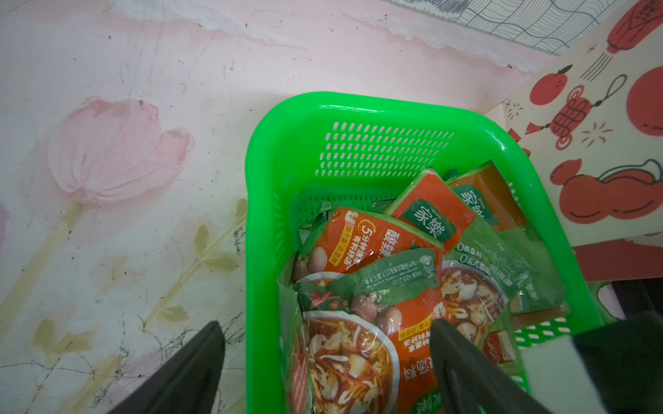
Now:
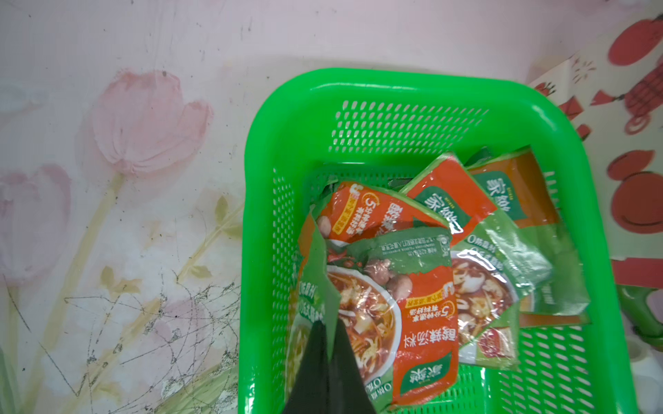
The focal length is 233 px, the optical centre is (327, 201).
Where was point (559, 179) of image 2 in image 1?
[517, 188]
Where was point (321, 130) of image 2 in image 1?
[311, 152]
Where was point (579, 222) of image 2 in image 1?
[541, 222]
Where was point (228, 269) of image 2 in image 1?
[208, 308]
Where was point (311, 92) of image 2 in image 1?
[307, 112]
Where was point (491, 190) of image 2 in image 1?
[466, 202]
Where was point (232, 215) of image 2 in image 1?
[214, 244]
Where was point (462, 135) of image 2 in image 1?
[432, 157]
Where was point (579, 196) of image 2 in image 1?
[536, 200]
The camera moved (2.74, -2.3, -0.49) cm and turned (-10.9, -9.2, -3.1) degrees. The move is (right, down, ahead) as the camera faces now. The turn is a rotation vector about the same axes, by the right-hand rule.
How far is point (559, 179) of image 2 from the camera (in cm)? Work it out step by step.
In image 1: (517, 188)
Lens distortion: small
With the camera's turn undone = (517, 188) rotated by (10.9, 9.2, 3.1) degrees = (598, 150)
Parallax in x = 598 - 559 = 39 px
Pixels from centre = 598 - 327 = 271 px
Depth = (focal length * move right - pixels from centre * move ahead) / parallax = (233 * 2.74 - 271 * (-0.49)) / 39 = (638.42 - (-132.79)) / 39 = 771.21 / 39 = 19.8 cm
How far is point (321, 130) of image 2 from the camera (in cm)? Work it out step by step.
In image 1: (311, 152)
Lens distortion: small
With the camera's turn undone = (311, 152) rotated by (10.9, 9.2, 3.1) degrees = (353, 103)
Parallax in x = 353 - 321 = 32 px
Pixels from centre = 353 - 327 = 26 px
Depth = (focal length * move right - pixels from centre * move ahead) / parallax = (233 * 2.74 - 26 * (-0.49)) / 32 = (638.42 - (-12.74)) / 32 = 651.16 / 32 = 20.3 cm
